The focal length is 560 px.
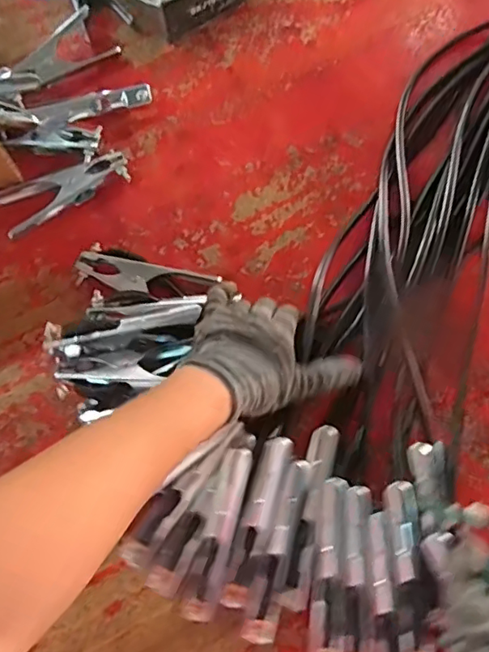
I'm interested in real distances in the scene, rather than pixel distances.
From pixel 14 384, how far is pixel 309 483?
276 millimetres

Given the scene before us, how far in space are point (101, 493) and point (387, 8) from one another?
621 millimetres

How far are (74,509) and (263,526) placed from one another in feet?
0.56

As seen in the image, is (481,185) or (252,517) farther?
(481,185)

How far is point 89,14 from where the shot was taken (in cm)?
61.5

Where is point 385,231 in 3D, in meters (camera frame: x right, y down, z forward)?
(0.135, -0.091, 0.526)

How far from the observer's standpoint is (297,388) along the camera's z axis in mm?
435

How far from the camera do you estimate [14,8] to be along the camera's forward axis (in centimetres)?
62.4

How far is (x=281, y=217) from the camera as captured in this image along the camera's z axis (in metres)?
0.56

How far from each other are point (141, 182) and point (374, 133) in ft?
0.83

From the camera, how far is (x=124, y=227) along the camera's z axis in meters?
0.56

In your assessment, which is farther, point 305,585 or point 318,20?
point 318,20

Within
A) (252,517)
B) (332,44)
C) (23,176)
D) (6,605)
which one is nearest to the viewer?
(6,605)

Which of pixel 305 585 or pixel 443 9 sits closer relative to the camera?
pixel 305 585

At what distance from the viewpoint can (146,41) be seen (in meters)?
0.61

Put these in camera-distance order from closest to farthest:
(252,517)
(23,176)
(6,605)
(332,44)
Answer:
1. (6,605)
2. (252,517)
3. (23,176)
4. (332,44)

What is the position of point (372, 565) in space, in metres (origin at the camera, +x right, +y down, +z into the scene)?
(0.096, 0.179, 0.430)

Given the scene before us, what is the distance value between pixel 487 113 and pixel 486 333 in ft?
0.77

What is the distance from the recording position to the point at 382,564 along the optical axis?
43.0cm

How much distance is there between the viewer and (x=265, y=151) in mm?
583

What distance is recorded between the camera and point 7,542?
276mm

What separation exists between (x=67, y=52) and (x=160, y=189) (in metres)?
0.21

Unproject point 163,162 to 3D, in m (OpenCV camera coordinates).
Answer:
(-0.085, -0.172, 0.576)
